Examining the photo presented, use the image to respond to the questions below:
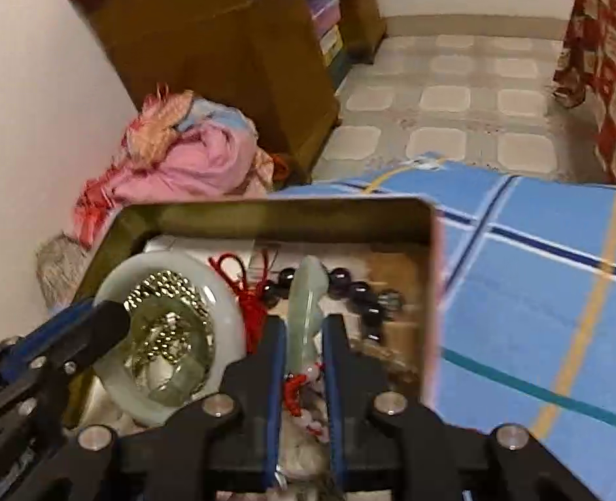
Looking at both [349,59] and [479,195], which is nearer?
[479,195]

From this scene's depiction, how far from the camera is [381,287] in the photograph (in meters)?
0.212

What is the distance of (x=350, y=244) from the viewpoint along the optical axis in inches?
9.14

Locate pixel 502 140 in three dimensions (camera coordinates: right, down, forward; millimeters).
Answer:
(625, -341, 1142)

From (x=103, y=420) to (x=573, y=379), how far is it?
0.249 meters

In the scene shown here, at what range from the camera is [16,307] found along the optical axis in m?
0.928

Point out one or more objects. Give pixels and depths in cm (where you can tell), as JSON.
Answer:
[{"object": "pale green jade pendant", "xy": [308, 303]}, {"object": "tin", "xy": [284, 214], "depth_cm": 22.4}, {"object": "red-and-white bead string", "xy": [295, 385]}, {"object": "blue plaid cloth", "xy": [604, 303], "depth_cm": 16.4}]

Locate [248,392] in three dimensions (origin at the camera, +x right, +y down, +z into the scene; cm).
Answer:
(-1.3, 3.2, 8.6)

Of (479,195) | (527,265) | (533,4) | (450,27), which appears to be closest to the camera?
(527,265)

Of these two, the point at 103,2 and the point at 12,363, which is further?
the point at 103,2

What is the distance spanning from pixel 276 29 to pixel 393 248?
94.5 centimetres

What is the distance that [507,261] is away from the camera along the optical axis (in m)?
0.200

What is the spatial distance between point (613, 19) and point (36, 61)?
146.3 cm

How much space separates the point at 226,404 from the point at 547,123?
1.415 metres

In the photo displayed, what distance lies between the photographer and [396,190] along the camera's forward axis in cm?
25.7

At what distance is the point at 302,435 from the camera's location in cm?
15.7

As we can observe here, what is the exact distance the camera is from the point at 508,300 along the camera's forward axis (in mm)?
187

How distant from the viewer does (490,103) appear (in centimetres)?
128.1
